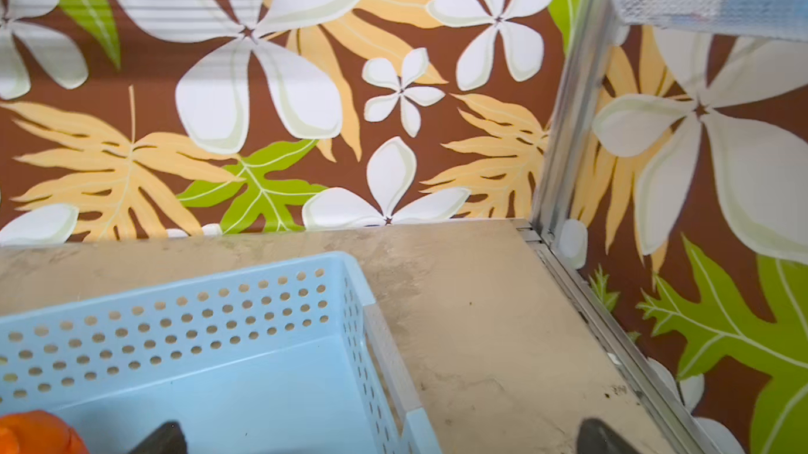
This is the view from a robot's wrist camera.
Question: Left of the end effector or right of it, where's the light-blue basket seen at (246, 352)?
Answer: left

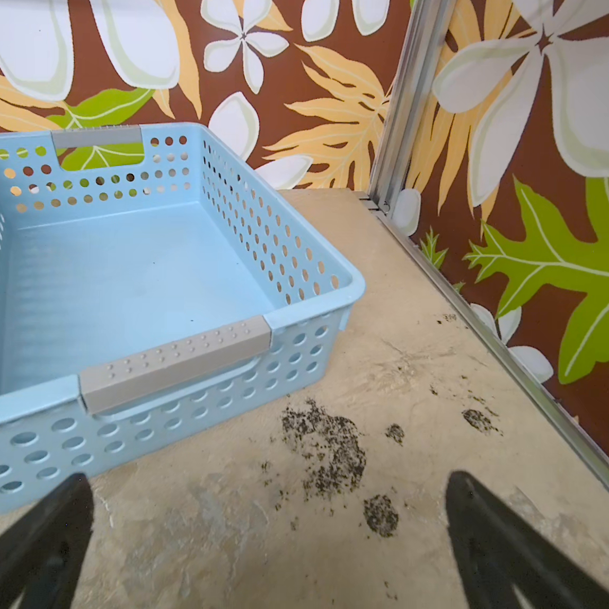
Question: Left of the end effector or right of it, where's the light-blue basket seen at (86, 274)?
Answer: left

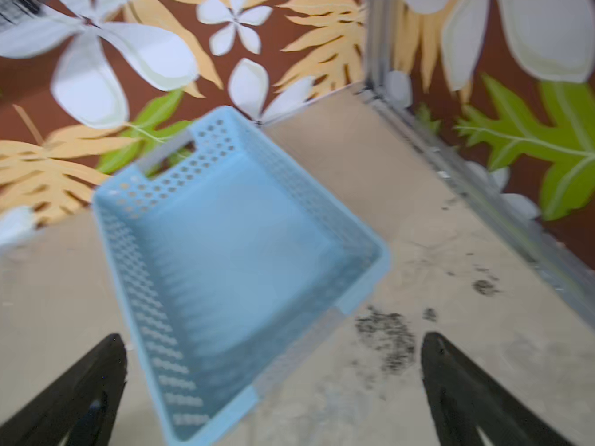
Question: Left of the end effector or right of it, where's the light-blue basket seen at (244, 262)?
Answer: left

